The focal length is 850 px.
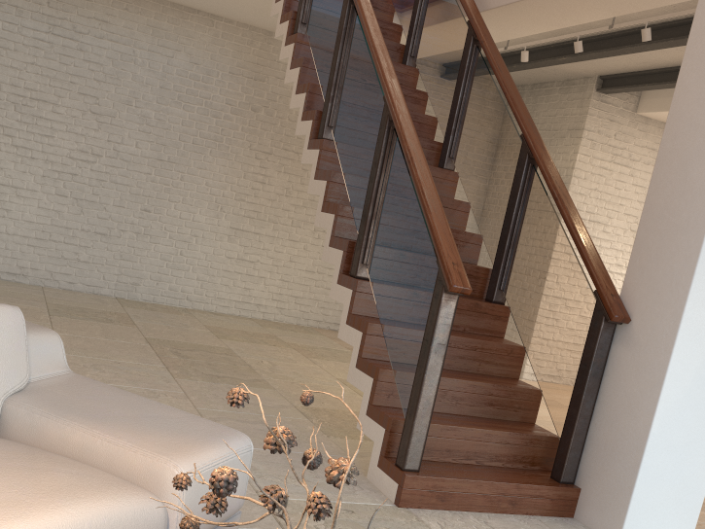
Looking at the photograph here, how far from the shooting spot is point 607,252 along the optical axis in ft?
28.9

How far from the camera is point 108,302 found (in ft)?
26.7

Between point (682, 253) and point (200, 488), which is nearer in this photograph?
point (200, 488)

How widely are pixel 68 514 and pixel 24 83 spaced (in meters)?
6.95

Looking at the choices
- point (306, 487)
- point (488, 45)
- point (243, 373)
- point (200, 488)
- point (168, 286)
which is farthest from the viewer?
point (168, 286)

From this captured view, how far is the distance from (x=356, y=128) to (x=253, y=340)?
302cm

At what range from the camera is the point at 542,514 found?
4.06 meters

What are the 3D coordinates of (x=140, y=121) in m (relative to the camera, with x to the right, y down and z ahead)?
(-2.04, -1.36, 8.51)

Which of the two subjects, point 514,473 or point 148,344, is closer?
point 514,473

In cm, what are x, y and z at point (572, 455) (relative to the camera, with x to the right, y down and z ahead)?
(110, 95, 415)

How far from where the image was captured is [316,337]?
8.64 metres

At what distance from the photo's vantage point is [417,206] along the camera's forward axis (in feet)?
13.9

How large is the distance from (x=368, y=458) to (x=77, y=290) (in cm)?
492

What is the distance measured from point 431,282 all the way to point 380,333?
1.98 ft

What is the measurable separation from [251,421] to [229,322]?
3.79 m

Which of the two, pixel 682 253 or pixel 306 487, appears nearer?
pixel 306 487

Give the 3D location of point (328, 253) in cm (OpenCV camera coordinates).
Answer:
(-14, -6, 513)

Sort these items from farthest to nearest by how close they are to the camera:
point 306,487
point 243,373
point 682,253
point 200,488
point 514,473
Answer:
1. point 243,373
2. point 514,473
3. point 682,253
4. point 200,488
5. point 306,487

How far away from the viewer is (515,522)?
12.7ft

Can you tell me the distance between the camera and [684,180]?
12.9 ft

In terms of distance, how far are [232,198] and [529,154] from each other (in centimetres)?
452

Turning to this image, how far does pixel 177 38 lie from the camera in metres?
8.55

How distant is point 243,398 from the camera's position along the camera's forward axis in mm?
1323
